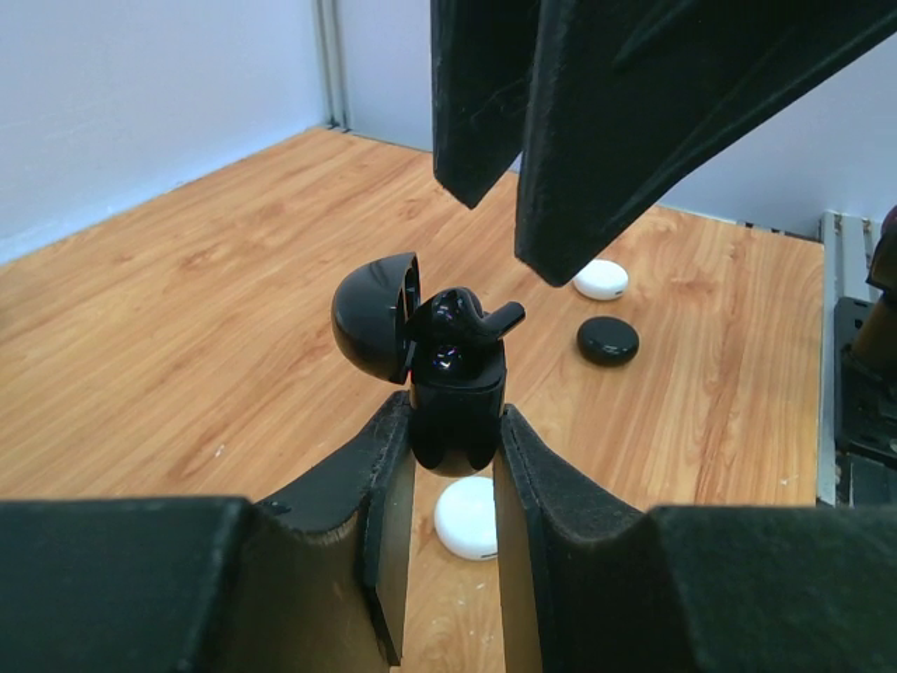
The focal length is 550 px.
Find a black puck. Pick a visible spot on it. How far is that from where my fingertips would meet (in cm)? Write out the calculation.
Where the fingertips would meet: at (454, 409), depth ≈ 14.9 cm
Black puck: at (608, 340), depth ≈ 42.8 cm
Ahead = object depth - fingertip depth = 42.8 - 14.9 = 27.9 cm
Right of the fingertips ≈ 11.9 cm
Down from the fingertips ≈ -2.0 cm
Straight-line distance = sqrt(ahead^2 + right^2 + down^2) = sqrt(27.9^2 + 11.9^2 + (-2.0)^2) = 30.4 cm
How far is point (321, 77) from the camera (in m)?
0.86
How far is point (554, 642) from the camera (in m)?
0.06
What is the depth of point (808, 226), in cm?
67.9
